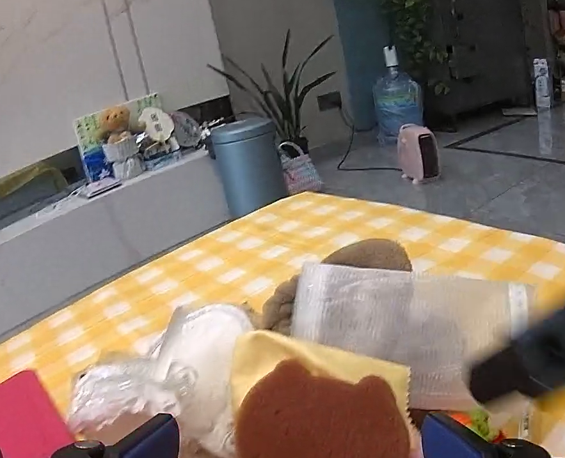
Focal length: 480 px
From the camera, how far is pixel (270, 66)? about 2.28 m
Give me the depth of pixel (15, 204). about 1.67 m
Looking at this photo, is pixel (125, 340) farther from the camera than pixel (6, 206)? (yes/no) no
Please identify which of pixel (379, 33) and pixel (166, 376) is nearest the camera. pixel (166, 376)
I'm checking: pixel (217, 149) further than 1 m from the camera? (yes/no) yes
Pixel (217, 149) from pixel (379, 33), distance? about 1.49 m
